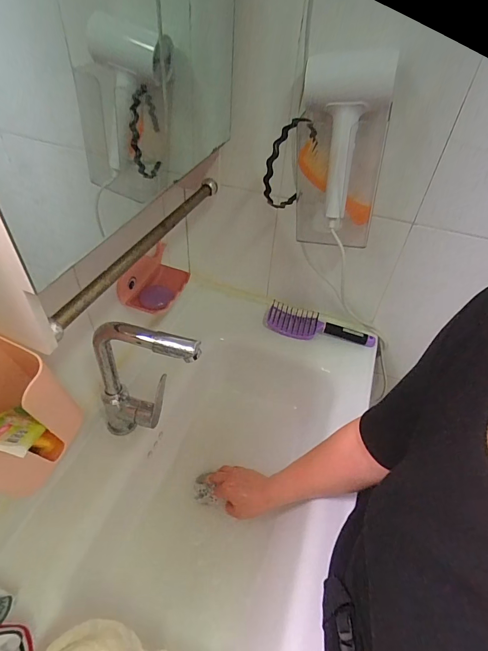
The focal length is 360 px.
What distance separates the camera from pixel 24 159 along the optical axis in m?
0.846

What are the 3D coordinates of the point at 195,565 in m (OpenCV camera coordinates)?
(-0.077, 0.383, 0.570)

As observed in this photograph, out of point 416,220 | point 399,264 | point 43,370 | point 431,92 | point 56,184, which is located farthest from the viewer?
point 56,184

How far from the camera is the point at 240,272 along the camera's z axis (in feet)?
2.851

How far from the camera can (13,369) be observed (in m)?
0.432

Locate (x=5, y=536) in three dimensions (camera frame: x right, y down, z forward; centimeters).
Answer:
(-32.0, 28.3, 48.0)

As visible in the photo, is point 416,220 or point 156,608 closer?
point 156,608

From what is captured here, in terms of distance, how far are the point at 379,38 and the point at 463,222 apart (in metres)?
0.322

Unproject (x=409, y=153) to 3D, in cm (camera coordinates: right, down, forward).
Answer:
(25.8, -26.7, 55.7)

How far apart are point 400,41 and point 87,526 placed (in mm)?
798

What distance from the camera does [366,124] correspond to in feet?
1.719

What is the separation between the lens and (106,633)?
36.8 cm

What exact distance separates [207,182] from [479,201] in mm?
474

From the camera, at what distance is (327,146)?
1.856ft

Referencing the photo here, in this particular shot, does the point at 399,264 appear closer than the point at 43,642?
No

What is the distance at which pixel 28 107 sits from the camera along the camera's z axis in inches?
31.02

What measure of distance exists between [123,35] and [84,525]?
752mm

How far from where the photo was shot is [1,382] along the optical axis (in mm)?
427

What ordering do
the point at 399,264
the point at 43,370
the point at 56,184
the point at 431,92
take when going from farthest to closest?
1. the point at 56,184
2. the point at 399,264
3. the point at 431,92
4. the point at 43,370

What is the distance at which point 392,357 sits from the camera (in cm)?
85.1

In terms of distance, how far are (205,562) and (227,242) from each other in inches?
24.60

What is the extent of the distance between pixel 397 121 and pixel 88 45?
0.501 meters

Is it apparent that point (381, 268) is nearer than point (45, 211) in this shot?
Yes
